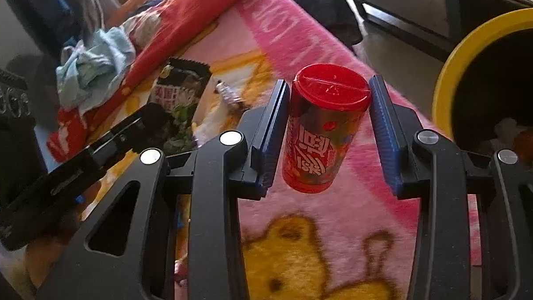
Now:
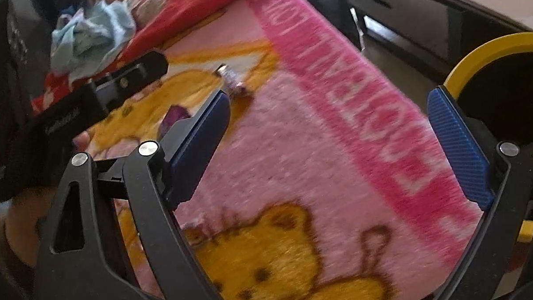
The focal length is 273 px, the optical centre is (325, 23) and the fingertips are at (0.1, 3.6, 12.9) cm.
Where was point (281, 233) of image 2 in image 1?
[289, 244]
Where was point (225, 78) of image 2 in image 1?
[222, 95]
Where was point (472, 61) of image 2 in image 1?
[469, 46]
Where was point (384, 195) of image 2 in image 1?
[383, 201]
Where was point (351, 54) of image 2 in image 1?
[343, 55]
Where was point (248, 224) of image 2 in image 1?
[258, 238]
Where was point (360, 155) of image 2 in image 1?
[357, 162]
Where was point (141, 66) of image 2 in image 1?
[138, 121]
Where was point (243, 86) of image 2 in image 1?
[240, 101]
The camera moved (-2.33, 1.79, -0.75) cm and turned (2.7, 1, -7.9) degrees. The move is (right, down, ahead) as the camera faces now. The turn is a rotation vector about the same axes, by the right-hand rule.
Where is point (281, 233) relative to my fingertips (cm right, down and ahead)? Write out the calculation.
Match in image 1: (289, 244)
Lens distortion: too large to triangulate
Estimated depth ≈ 16.9 cm
Right of the camera ≈ -3.6 cm
Down from the camera ≈ 16.9 cm
Offset = (right, down, depth) - fingertips = (-3.6, 16.9, 16.9) - (0.1, 3.6, 12.9) = (-3.7, 13.3, 4.0) cm
Between the fingers? no
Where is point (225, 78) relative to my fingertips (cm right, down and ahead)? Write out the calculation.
Match in image 1: (222, 95)
Lens distortion: too large to triangulate
Estimated depth ≈ 33.2 cm
Right of the camera ≈ -13.0 cm
Down from the camera ≈ 7.2 cm
Offset = (right, down, depth) - fingertips = (-13.0, 7.2, 33.2) - (0.1, 3.6, 12.9) = (-13.1, 3.6, 20.3) cm
Between the fingers? no
